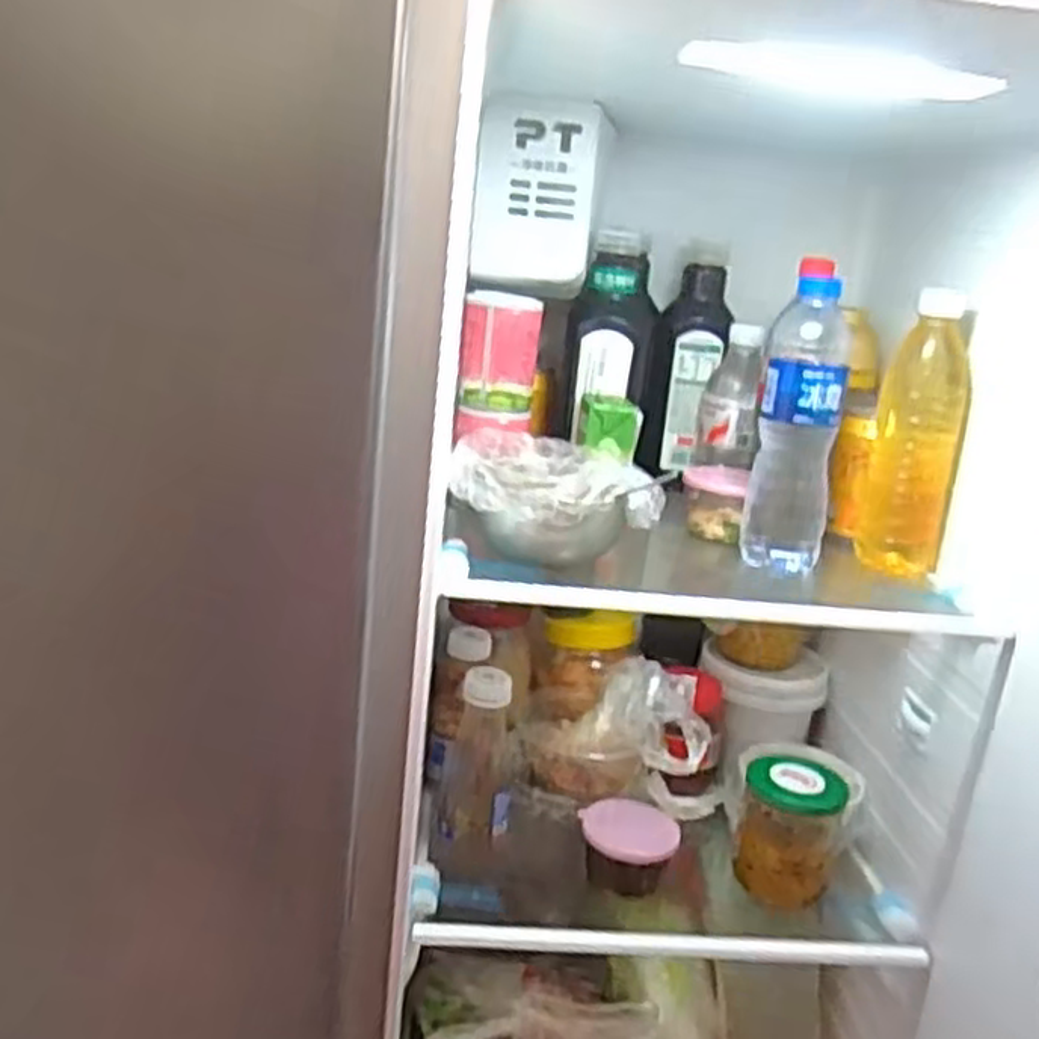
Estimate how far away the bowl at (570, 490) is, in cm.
77.4
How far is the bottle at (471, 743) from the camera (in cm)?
87.4
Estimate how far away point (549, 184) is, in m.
0.816
